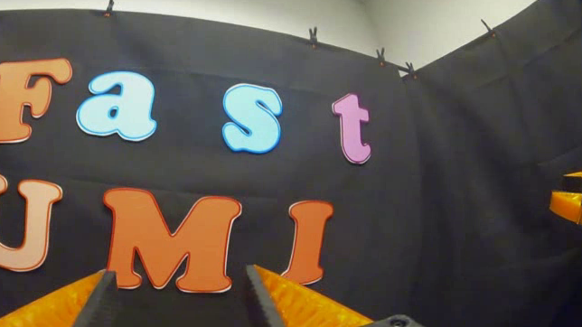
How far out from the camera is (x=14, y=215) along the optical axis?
44.4cm

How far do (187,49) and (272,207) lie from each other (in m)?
0.573

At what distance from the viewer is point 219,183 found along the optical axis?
2.291ft

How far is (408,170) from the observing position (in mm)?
901

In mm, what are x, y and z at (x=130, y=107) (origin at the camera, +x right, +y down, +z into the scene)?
(-405, -167, 644)

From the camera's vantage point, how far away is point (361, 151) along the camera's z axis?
0.855 metres

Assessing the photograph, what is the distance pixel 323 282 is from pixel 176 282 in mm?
404

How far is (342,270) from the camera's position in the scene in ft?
2.577

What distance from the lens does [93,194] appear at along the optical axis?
55.9 cm

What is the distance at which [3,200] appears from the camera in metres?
0.435

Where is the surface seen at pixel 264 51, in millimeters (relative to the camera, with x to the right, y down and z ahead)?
(-63, -401, 860)

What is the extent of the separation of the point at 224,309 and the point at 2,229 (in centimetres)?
62.3

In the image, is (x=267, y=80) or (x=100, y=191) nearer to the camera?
(x=100, y=191)

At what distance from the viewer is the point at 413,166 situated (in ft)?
2.983

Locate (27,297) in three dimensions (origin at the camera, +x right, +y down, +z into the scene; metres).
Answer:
(-0.585, 0.415, 0.415)

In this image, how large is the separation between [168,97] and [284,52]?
1.369 ft

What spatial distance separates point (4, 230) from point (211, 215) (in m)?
0.544

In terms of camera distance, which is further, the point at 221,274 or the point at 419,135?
the point at 419,135

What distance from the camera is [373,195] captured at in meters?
0.847

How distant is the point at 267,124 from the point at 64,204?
0.579m

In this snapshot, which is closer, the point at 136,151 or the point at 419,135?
the point at 136,151
